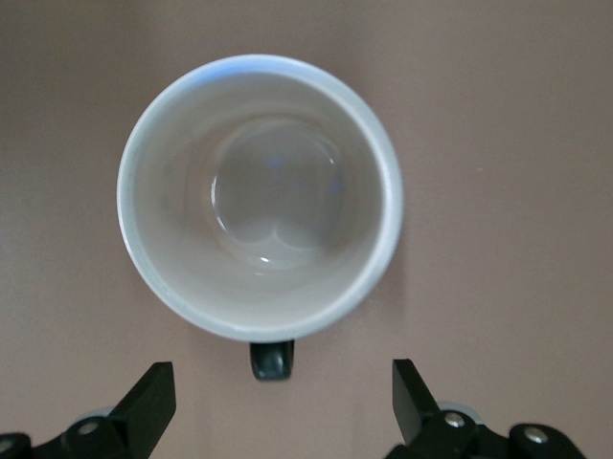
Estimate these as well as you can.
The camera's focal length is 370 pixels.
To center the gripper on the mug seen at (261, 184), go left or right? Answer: left
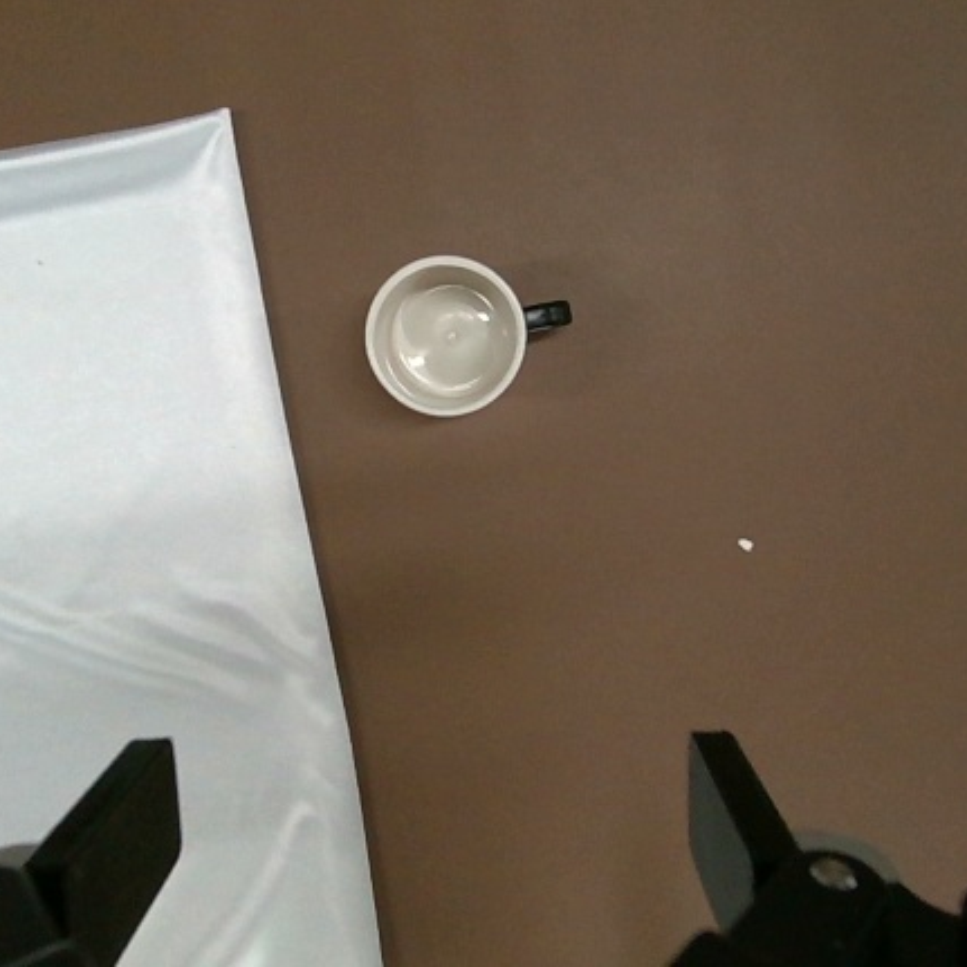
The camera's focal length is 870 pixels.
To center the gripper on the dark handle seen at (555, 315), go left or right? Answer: right
